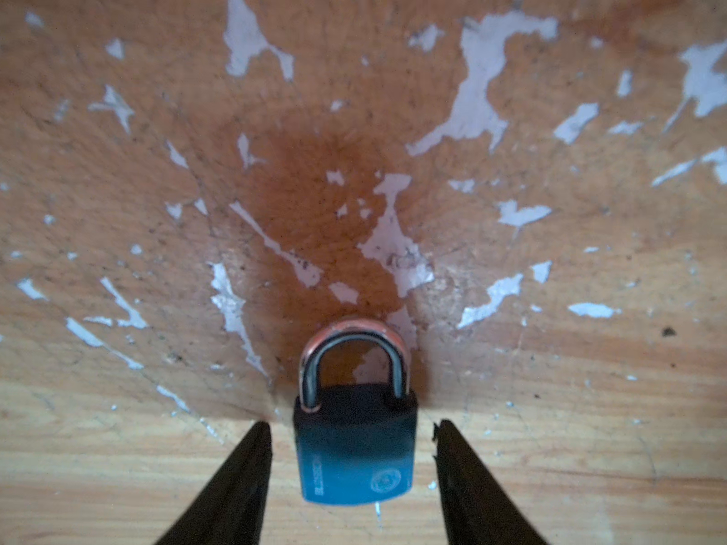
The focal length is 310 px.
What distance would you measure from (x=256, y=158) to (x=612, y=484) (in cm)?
18.1

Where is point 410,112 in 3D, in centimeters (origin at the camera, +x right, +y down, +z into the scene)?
(1.0, -3.4, 6.9)

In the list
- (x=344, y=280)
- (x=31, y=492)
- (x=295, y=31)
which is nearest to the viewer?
(x=295, y=31)

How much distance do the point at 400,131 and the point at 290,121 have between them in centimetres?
2.5

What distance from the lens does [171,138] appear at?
0.066 metres

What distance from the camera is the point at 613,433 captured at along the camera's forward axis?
0.122 meters

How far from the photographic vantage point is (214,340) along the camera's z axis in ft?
0.293

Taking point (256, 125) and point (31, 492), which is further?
point (31, 492)

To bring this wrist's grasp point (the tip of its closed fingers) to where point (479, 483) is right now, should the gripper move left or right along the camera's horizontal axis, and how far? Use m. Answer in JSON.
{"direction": "right", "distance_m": 0.031}

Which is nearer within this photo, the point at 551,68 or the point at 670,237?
the point at 551,68

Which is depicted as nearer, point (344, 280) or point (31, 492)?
point (344, 280)

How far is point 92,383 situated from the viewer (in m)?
0.092

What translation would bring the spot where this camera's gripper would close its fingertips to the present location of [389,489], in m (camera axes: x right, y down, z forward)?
(0.013, 0.017, 0.004)

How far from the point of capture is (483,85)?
0.068 meters

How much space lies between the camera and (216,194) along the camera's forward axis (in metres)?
0.072

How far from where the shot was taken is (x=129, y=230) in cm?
7.4

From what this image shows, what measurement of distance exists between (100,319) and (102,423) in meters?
0.039

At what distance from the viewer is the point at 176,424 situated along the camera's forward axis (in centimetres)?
10.2

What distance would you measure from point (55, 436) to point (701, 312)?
212 mm

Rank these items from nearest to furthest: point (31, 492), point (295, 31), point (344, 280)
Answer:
1. point (295, 31)
2. point (344, 280)
3. point (31, 492)

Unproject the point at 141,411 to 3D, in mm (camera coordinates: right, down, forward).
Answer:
(-72, 42, 98)

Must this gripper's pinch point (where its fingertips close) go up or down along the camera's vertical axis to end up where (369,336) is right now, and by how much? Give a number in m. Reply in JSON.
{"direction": "up", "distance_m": 0.031}

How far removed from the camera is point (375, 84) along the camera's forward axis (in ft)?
0.216

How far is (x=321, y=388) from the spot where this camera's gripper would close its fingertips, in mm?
16

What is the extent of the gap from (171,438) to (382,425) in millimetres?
74

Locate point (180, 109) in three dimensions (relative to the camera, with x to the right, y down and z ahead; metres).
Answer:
(-0.040, -0.033, 0.064)

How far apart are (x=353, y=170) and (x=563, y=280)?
6.8cm
